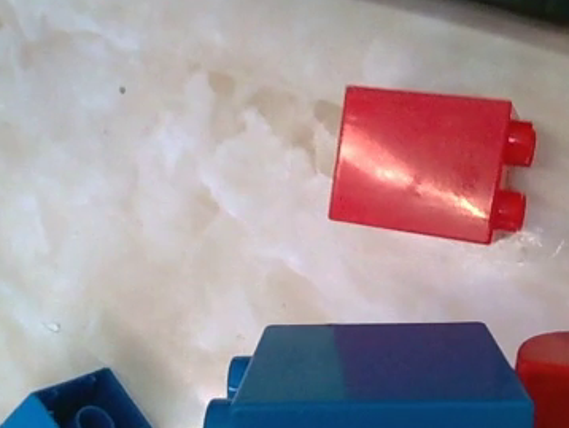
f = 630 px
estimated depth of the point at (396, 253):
7 inches
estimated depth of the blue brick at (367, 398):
3 inches
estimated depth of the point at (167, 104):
8 inches
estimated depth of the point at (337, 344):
4 inches
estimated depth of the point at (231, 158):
8 inches
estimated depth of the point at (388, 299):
7 inches
